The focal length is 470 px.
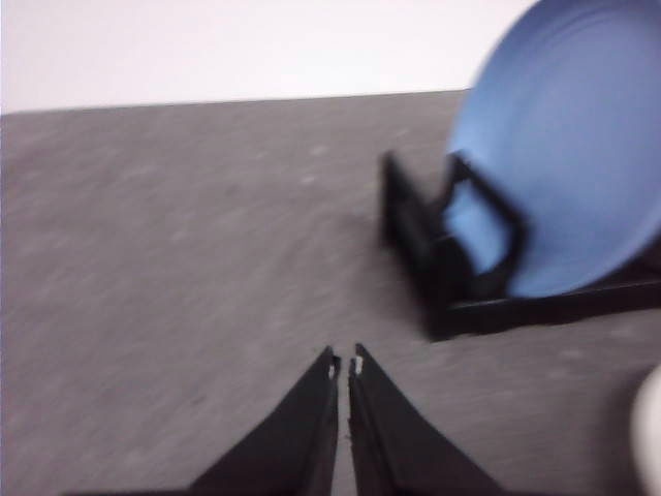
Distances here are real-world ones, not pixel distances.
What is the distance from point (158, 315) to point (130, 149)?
30.8 cm

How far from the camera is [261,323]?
1.018 feet

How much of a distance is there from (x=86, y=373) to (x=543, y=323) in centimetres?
28.4

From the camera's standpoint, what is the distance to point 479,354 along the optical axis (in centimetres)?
28.5

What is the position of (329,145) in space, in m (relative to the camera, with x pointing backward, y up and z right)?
(-0.555, 0.121, -0.016)

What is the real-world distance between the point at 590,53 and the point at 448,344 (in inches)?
7.97

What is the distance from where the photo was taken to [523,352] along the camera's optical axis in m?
0.286

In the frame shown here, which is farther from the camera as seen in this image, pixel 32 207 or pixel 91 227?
pixel 32 207

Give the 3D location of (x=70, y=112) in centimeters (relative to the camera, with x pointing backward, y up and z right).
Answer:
(-66.0, 18.9, -38.2)

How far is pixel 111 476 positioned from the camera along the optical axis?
0.225 metres

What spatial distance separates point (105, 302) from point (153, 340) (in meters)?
0.059

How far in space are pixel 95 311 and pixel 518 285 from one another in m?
0.280

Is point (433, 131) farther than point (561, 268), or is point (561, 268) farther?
point (433, 131)

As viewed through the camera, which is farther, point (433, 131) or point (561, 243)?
point (433, 131)

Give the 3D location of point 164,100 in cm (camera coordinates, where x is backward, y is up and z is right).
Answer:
(-68.3, 21.2, -25.9)

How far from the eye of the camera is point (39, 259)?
0.372m

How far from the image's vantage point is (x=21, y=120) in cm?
64.0

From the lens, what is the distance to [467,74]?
0.714 meters

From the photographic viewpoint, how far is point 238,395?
26.4 centimetres

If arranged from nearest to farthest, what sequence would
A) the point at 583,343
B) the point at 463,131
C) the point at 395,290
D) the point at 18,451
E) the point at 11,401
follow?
the point at 18,451 < the point at 11,401 < the point at 583,343 < the point at 395,290 < the point at 463,131

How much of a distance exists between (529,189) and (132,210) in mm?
340

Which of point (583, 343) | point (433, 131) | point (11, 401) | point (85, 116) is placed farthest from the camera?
point (85, 116)

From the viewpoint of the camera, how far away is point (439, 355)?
28.5 cm
